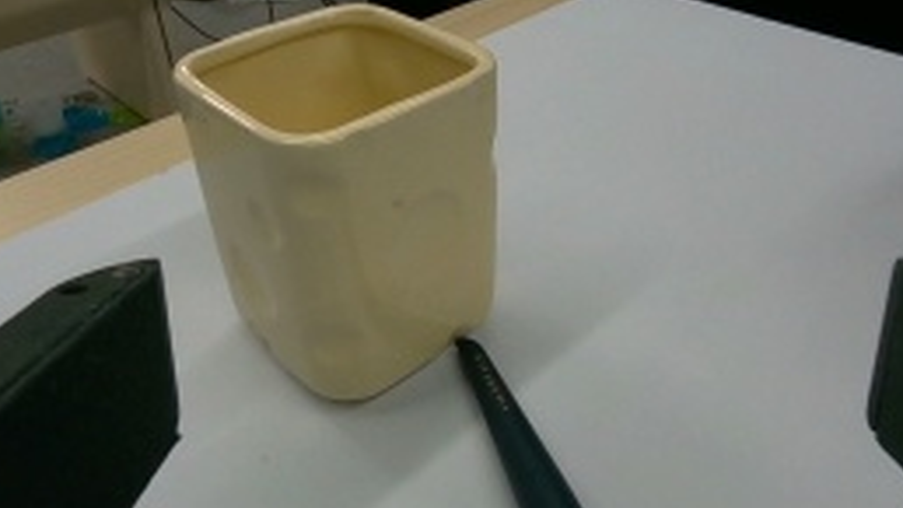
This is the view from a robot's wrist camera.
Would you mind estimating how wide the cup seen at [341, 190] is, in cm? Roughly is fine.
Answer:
About 10 cm across.
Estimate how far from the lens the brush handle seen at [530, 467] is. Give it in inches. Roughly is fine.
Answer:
It's 9 in away.
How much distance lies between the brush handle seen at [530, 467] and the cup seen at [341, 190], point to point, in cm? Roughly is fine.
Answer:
That's roughly 10 cm.
